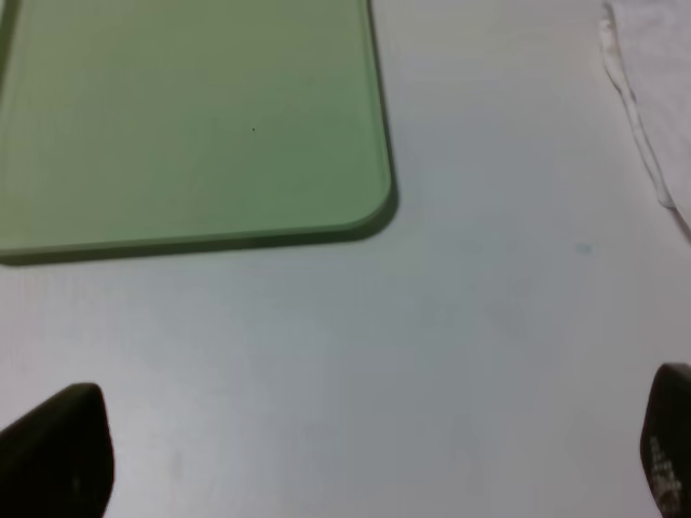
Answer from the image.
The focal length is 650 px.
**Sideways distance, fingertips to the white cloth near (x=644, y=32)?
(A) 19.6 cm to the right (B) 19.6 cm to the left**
A

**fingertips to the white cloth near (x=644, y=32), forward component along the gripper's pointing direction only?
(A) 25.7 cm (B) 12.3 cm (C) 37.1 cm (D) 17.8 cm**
C

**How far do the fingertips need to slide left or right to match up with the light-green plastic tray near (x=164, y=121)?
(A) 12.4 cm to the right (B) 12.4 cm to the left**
B

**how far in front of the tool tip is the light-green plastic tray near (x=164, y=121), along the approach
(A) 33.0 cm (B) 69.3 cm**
A

